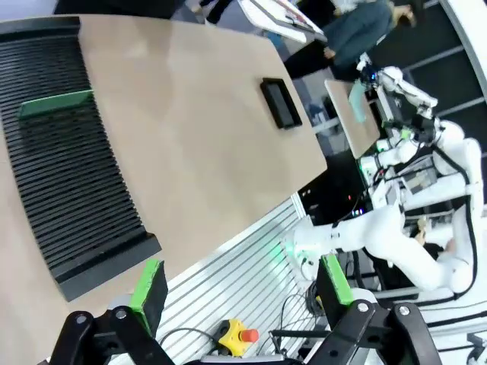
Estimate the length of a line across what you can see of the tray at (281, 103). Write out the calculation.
True size ≈ 19.0 cm
Edges: (269, 77), (291, 128)
Size in the image = √((291 - 269)² + (128 - 77)²) = 56 px
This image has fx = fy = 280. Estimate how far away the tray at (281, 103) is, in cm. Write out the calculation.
Distance = focal length × true size / size in the image = 280 × 19.0 / 56 = 95.0 cm
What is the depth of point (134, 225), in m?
0.426
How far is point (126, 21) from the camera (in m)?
0.537
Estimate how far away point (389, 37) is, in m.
3.561
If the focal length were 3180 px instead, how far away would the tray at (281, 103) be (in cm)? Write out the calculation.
Distance = focal length × true size / size in the image = 3180 × 19.0 / 56 = 1078.9 cm
